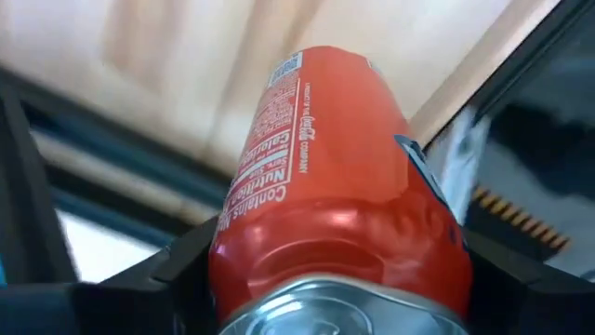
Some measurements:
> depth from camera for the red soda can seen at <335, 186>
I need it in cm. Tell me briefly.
Looks like 6 cm.
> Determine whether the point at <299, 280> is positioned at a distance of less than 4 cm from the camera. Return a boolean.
false
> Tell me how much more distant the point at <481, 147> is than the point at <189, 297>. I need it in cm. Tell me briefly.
Just about 10 cm.
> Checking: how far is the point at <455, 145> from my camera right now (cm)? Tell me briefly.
16 cm.
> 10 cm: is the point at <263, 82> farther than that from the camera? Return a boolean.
true
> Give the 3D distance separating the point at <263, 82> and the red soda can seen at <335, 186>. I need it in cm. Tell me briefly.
Just about 12 cm.
